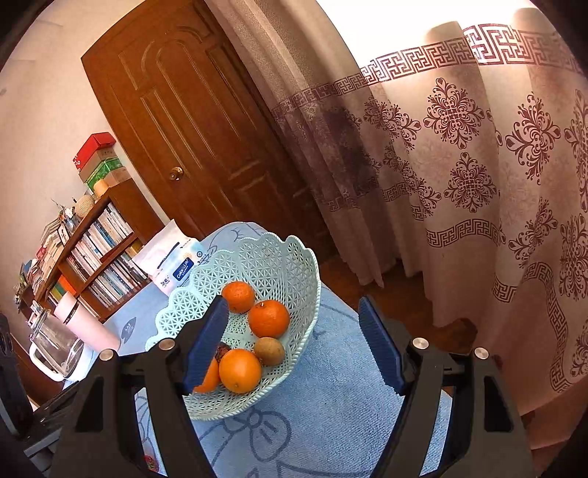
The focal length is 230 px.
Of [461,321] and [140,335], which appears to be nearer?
[140,335]

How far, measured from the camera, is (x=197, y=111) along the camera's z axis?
0.940m

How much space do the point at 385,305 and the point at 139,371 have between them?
981mm

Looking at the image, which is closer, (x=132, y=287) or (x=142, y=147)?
(x=142, y=147)

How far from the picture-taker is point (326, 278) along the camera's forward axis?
123.9 centimetres

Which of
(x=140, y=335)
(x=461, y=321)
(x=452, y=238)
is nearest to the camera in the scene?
(x=140, y=335)

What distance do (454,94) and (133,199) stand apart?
1.328 metres

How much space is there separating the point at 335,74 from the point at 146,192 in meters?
1.111

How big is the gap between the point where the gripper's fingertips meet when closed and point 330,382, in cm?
7.9

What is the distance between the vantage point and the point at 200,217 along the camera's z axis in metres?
1.192

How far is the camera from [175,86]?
2.781 feet

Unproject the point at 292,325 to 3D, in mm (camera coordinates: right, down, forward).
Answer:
(1, 82, 209)

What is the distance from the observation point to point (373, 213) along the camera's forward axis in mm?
837

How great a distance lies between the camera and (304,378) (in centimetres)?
16.1

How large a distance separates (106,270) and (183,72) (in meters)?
1.227

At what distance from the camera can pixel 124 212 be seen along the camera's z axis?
0.871 meters

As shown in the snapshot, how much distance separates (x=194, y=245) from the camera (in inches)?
16.54

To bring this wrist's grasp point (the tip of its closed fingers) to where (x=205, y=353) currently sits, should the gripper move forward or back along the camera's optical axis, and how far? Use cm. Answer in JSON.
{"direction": "back", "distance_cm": 4.5}

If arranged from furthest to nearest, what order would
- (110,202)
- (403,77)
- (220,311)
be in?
1. (110,202)
2. (403,77)
3. (220,311)

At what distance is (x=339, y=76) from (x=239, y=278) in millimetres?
631

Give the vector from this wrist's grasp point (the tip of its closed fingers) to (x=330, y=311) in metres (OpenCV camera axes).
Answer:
(0.037, 0.031, 0.080)

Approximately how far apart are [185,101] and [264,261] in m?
1.092

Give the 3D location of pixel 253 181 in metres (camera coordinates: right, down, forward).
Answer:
(-0.201, -0.317, 1.158)

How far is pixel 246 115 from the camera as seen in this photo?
3.273 feet

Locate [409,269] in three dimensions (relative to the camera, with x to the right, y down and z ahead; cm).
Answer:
(51.8, 12.6, 89.7)

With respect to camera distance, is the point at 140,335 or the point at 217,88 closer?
the point at 140,335

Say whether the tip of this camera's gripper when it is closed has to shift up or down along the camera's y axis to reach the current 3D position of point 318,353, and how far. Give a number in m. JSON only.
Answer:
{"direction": "down", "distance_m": 0.059}
